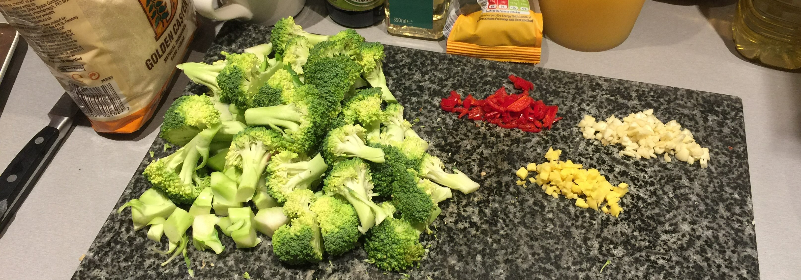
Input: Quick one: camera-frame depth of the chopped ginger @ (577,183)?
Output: 0.371 m
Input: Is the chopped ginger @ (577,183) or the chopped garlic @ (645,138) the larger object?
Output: The chopped garlic
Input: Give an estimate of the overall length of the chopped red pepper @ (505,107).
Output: 0.089 m
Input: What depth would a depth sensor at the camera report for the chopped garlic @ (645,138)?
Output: 0.391 m
